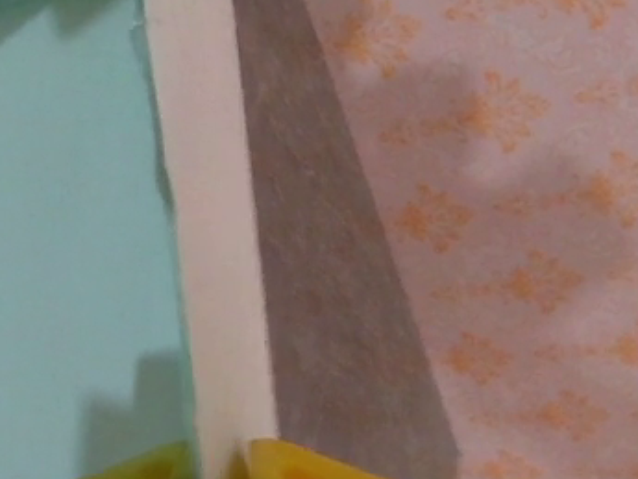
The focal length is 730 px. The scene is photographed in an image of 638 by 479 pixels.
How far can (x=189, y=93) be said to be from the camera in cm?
8.7

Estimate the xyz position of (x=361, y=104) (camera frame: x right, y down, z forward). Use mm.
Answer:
(28, -91, 488)

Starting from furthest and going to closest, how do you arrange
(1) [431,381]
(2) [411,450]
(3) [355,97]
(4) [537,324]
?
1. (1) [431,381]
2. (4) [537,324]
3. (2) [411,450]
4. (3) [355,97]

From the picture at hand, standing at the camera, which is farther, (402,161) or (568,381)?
(568,381)

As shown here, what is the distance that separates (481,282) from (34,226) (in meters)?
0.444

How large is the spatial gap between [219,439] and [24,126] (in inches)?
4.11

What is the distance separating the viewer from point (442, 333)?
23.59 inches

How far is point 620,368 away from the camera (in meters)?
0.583

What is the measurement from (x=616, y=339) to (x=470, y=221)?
146mm

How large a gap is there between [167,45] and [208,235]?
2.4cm

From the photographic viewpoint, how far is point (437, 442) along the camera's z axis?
60.7 centimetres

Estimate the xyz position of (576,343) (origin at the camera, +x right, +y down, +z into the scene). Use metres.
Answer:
(0.192, 0.077, 0.577)

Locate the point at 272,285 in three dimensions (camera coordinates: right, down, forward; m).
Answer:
(-0.023, 0.022, 0.354)

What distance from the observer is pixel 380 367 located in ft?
1.618

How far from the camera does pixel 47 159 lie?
0.155 metres

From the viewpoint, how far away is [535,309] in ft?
1.854

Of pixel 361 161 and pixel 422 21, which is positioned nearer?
pixel 422 21

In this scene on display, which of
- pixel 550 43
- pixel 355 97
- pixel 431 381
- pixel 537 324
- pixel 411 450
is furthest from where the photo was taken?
pixel 431 381

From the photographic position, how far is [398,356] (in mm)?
538

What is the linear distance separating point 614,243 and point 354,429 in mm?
225

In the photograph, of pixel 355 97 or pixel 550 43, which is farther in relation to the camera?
pixel 355 97

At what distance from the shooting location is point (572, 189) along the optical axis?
0.497 metres
